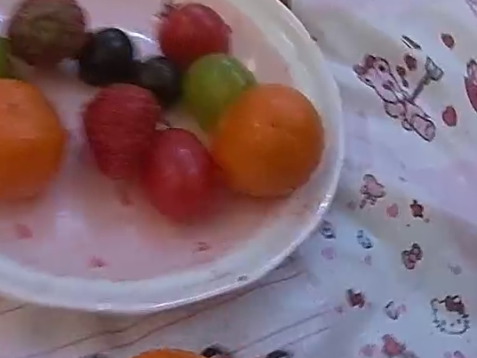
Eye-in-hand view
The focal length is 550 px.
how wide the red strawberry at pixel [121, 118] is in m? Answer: 0.027 m
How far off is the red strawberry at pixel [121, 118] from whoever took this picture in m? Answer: 0.194 m
